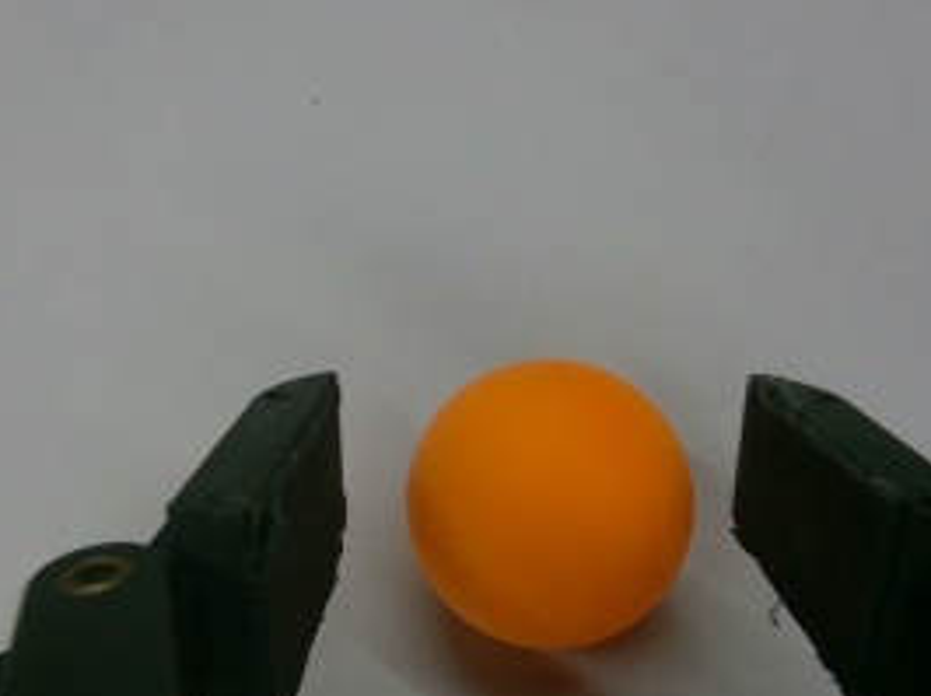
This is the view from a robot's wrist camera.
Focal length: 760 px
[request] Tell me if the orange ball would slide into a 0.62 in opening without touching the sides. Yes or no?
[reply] no
